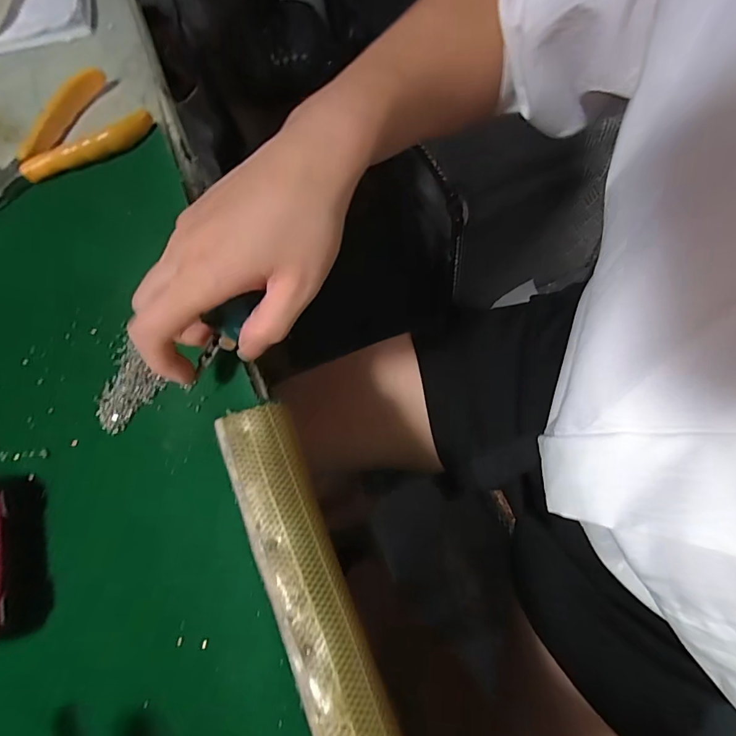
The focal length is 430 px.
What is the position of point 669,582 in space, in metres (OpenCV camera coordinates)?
(0.140, 0.099, 0.189)

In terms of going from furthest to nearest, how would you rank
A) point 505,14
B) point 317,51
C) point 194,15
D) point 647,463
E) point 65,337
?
point 194,15
point 317,51
point 65,337
point 505,14
point 647,463

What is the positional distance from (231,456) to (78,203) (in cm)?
22.6

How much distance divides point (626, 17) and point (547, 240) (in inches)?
33.36

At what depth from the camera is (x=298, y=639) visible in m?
0.215

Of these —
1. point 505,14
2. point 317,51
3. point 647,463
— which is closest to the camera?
point 647,463

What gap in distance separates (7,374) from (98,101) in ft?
0.770

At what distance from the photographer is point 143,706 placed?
0.701 feet

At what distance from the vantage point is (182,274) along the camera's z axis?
0.676ft

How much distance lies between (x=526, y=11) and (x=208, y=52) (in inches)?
33.03

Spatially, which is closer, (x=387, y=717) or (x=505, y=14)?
(x=387, y=717)

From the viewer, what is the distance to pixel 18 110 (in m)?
0.368

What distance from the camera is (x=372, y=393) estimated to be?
0.426 meters

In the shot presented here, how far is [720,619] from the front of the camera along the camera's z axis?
17.1cm

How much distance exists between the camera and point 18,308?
0.297 m

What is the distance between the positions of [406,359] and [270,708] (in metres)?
0.288

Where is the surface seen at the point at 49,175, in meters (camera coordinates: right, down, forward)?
(-0.234, -0.142, 0.330)

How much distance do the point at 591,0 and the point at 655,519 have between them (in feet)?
0.790

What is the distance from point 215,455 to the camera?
10.10 inches

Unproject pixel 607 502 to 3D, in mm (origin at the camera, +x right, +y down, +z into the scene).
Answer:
(117, 66, 202)

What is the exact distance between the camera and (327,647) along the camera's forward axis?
0.212 meters

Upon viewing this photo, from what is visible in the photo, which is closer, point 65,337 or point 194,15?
point 65,337

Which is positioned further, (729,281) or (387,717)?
(387,717)
